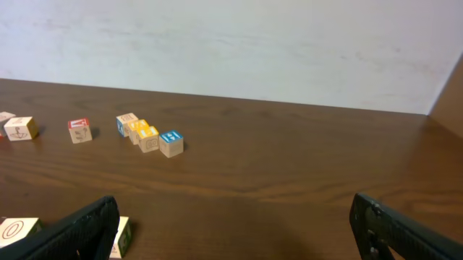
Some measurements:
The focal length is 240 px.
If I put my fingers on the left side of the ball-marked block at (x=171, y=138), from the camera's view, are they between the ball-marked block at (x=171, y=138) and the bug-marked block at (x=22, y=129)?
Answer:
Yes
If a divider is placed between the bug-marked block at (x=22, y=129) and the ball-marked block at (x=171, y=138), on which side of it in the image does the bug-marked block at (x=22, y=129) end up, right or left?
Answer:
Left
